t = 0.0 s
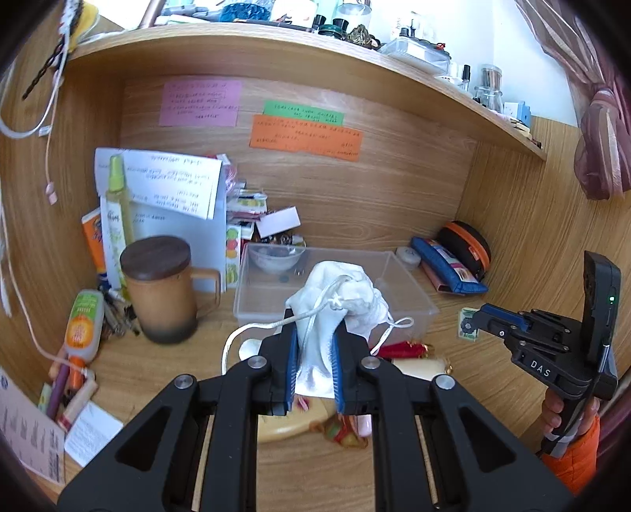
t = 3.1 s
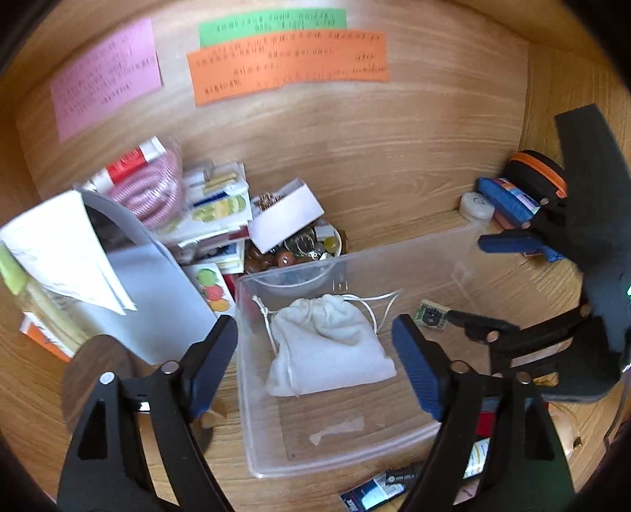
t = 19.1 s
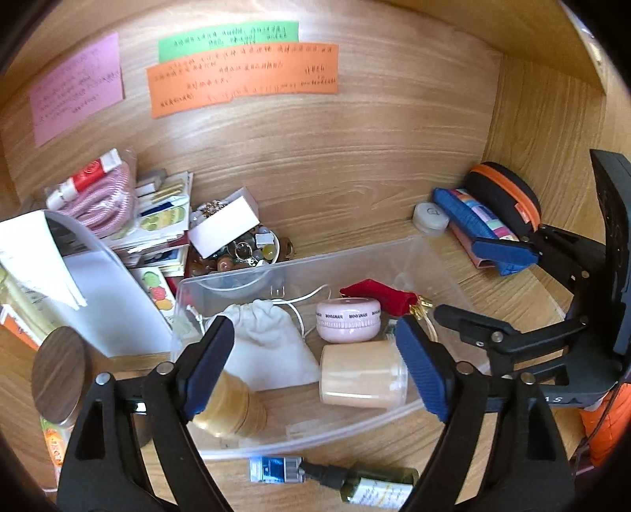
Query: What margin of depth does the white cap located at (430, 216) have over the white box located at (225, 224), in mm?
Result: 145
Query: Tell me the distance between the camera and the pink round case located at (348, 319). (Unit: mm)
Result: 198
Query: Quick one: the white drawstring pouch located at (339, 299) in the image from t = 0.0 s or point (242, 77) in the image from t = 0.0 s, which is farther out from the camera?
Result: point (242, 77) in the image from t = 0.0 s
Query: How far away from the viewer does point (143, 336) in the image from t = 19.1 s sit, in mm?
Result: 205
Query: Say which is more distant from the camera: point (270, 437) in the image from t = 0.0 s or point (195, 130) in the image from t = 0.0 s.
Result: point (195, 130) in the image from t = 0.0 s
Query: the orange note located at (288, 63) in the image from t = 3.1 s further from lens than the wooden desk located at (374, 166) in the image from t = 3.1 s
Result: No.
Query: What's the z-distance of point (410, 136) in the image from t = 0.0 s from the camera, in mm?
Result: 446
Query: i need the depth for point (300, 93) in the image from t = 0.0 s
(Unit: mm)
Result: 360
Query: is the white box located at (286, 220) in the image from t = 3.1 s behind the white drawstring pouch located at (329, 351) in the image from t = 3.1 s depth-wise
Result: Yes.
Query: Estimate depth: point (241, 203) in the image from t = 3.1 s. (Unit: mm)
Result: 183
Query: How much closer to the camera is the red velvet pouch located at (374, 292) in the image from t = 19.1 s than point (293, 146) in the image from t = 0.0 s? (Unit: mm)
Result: 193
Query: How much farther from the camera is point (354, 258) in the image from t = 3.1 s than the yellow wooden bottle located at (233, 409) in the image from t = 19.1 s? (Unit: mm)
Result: 103
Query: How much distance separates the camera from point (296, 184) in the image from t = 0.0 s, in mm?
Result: 451
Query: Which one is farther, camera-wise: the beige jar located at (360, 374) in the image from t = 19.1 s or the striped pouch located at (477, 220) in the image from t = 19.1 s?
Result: striped pouch
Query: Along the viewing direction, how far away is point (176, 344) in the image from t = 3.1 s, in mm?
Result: 206
